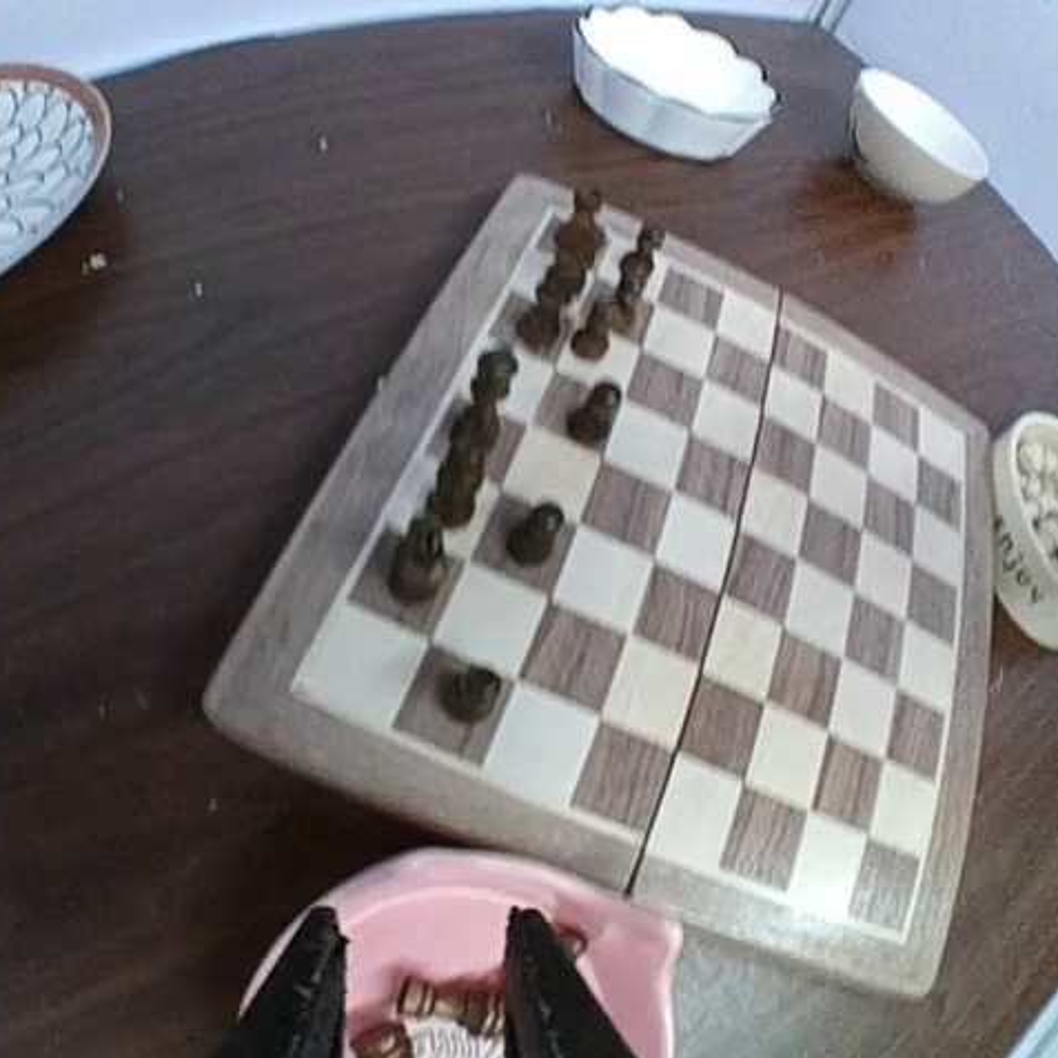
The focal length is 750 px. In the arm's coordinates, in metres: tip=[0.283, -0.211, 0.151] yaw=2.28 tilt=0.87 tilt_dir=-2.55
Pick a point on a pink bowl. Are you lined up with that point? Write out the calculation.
Pink bowl: pixel (426, 910)
Where the gripper would land, going straight down: (369, 906)
Gap right in the image ~ 0.018 m
Gap up in the image ~ -0.001 m
Image right, in the arm's axes = (cos(yaw), sin(yaw)) = (cos(2.28), sin(2.28)) = (-0.651, 0.759)
Image up, in the arm's axes = (-sin(yaw), cos(yaw)) = (-0.759, -0.651)
Move = gap right * image right + gap up * image up = 0.018 * (-0.651, 0.759) + (-0.001) * (-0.759, -0.651) = (-0.011, 0.014) m
New position = tip + move = (0.283, -0.211) + (-0.011, 0.014) = (0.272, -0.197) m
Length of the move = sqrt((-0.011)**2 + 0.014**2) = 0.018 m
Lined up (within 0.02 m)? 0.018 < 0.02, so yes
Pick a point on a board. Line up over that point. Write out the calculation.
Board: pixel (733, 733)
Where the gripper would land, going straight down: (369, 906)
Gap right in the image ~ 0.121 m
Gap up in the image ~ 0.053 m
Image right, in the arm's axes = (cos(yaw), sin(yaw)) = (cos(2.28), sin(2.28)) = (-0.651, 0.759)
Image up, in the arm's axes = (-sin(yaw), cos(yaw)) = (-0.759, -0.651)
Move = gap right * image right + gap up * image up = 0.121 * (-0.651, 0.759) + 0.053 * (-0.759, -0.651) = (-0.119, 0.057) m
New position = tip + move = (0.283, -0.211) + (-0.119, 0.057) = (0.164, -0.154) m
Length of the move = sqrt((-0.119)**2 + 0.057**2) = 0.132 m
Already lined up (within 0.02 m)? 0.132 >= 0.02, so no
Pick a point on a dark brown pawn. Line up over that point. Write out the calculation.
Dark brown pawn: pixel (588, 422)
Where the gripper would land, going straight down: (369, 906)
Gap right in the image ~ 0.073 m
Gap up in the image ~ 0.163 m
Image right, in the arm's axes = (cos(yaw), sin(yaw)) = (cos(2.28), sin(2.28)) = (-0.651, 0.759)
Image up, in the arm's axes = (-sin(yaw), cos(yaw)) = (-0.759, -0.651)
Move = gap right * image right + gap up * image up = 0.073 * (-0.651, 0.759) + 0.163 * (-0.759, -0.651) = (-0.171, -0.051) m
New position = tip + move = (0.283, -0.211) + (-0.171, -0.051) = (0.112, -0.262) m
Length of the move = sqrt((-0.171)**2 + (-0.051)**2) = 0.178 m
Already lined up (within 0.02 m)? 0.178 >= 0.02, so no
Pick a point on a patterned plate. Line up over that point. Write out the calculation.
Patterned plate: pixel (16, 134)
Where the gripper would land, going straight down: (369, 906)
Gap right in the image ~ -0.211 m
Gap up in the image ~ 0.353 m
Image right, in the arm's axes = (cos(yaw), sin(yaw)) = (cos(2.28), sin(2.28)) = (-0.651, 0.759)
Image up, in the arm's axes = (-sin(yaw), cos(yaw)) = (-0.759, -0.651)
Move = gap right * image right + gap up * image up = -0.211 * (-0.651, 0.759) + 0.353 * (-0.759, -0.651) = (-0.131, -0.390) m
New position = tip + move = (0.283, -0.211) + (-0.131, -0.390) = (0.152, -0.601) m
Length of the move = sqrt((-0.131)**2 + (-0.390)**2) = 0.411 m
Already lined up (within 0.02 m)? 0.411 >= 0.02, so no
